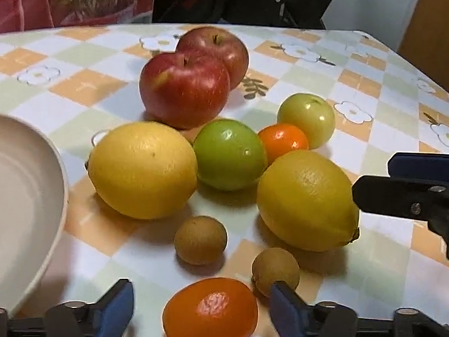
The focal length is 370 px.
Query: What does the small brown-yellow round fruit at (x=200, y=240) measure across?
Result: 2.8 centimeters.
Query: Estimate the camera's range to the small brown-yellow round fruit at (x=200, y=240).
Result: 19.0 centimeters.
